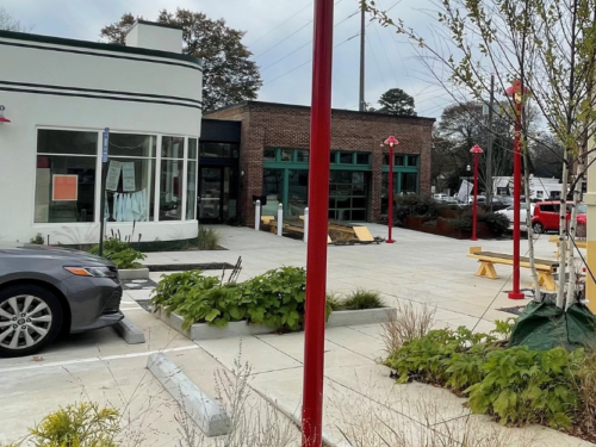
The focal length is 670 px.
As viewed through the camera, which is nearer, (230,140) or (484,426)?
(484,426)

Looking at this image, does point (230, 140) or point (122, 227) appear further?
point (230, 140)

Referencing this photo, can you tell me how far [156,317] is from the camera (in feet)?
29.0

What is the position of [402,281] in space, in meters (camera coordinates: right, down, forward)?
(1.91, 1.04, 12.13)

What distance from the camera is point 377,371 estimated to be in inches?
233

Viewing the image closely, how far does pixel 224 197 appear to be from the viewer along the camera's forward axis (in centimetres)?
2700

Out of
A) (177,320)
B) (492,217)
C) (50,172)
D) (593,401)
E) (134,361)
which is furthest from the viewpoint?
(492,217)

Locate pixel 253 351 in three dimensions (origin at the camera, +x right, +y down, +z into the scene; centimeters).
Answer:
(-38, 121, 685)

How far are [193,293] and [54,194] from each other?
989 centimetres

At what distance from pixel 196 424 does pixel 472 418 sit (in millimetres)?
1792

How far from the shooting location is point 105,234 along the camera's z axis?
17343 millimetres

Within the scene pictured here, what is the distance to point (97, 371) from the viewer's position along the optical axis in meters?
6.43

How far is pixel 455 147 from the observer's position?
58.1m

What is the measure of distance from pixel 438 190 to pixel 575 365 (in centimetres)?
5872

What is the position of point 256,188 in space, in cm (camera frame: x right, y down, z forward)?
(-138, -134, 2581)

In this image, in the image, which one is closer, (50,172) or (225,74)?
(50,172)

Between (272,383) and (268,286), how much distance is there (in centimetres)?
220

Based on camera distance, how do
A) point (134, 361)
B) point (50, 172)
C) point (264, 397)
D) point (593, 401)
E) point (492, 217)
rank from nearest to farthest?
point (593, 401) < point (264, 397) < point (134, 361) < point (50, 172) < point (492, 217)

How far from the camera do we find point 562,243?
5.62 metres

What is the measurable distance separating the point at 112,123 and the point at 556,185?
35307 millimetres

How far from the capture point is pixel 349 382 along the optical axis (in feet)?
18.4

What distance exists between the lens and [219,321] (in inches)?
301

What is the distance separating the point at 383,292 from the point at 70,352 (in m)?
4.95
